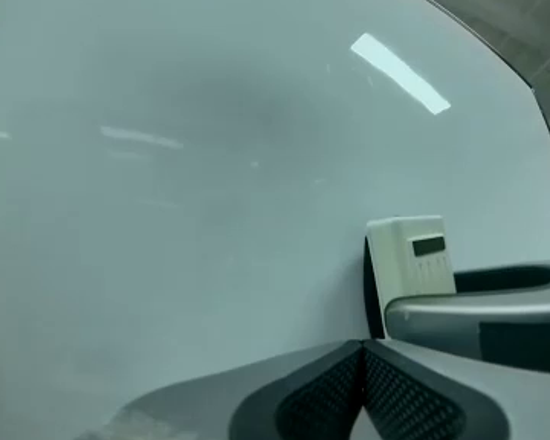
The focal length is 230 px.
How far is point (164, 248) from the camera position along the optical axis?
137mm

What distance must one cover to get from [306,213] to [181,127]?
102 mm

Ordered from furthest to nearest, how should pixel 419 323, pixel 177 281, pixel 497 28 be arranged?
pixel 497 28 > pixel 177 281 > pixel 419 323

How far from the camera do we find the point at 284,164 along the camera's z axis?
0.526 feet

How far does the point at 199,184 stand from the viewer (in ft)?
0.487

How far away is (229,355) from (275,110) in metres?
0.166

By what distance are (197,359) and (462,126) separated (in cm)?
34.9

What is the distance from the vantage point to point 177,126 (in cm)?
15.4

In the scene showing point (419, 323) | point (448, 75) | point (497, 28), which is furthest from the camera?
point (497, 28)

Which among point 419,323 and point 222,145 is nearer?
point 419,323

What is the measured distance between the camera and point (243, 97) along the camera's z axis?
16.4 centimetres

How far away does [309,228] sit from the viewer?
15.4 centimetres

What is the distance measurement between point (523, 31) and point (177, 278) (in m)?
3.735

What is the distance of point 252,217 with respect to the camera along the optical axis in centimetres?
14.9

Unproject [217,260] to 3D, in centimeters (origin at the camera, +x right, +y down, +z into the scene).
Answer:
(-3.4, 2.4, 14.1)

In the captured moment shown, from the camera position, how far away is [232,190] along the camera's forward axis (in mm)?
151

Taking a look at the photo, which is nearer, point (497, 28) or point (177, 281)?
point (177, 281)

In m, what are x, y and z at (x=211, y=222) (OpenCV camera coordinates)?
(-0.038, 0.001, 0.145)

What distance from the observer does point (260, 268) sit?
0.470 ft

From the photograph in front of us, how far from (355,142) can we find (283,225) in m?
0.090

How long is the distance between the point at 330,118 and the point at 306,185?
0.209 feet

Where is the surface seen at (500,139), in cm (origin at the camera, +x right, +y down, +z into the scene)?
(33.1, -13.0, 22.9)

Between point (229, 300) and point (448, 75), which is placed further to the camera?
point (448, 75)
